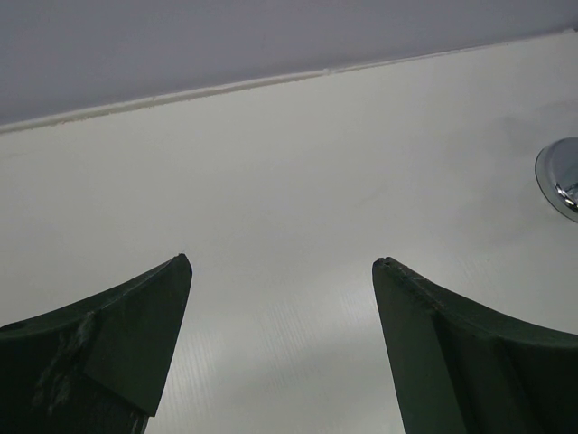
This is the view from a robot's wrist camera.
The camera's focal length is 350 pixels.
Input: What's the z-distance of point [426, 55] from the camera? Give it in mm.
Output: approximately 609 mm
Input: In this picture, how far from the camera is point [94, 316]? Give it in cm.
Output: approximately 8.6 cm
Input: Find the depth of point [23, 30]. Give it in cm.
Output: approximately 37.2 cm
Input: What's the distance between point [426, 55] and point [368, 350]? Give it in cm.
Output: approximately 50.2 cm
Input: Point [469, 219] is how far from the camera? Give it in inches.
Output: approximately 19.5 in
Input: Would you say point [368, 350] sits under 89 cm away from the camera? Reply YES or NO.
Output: YES
